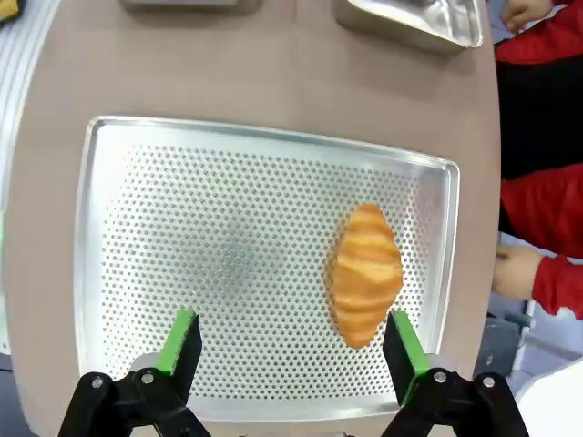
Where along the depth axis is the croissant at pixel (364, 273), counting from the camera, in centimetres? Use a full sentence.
Relative to the camera, the croissant at pixel (364, 273) sits at a depth of 29.0 centimetres.
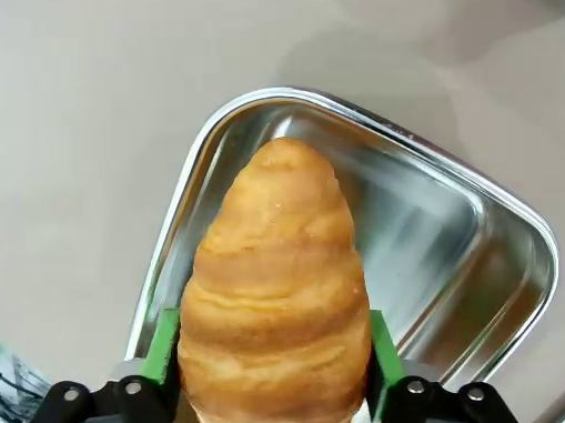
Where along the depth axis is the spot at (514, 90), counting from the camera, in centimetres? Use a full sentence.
Relative to the camera, the spot at (514, 90) sits at a depth of 13.9 centimetres.
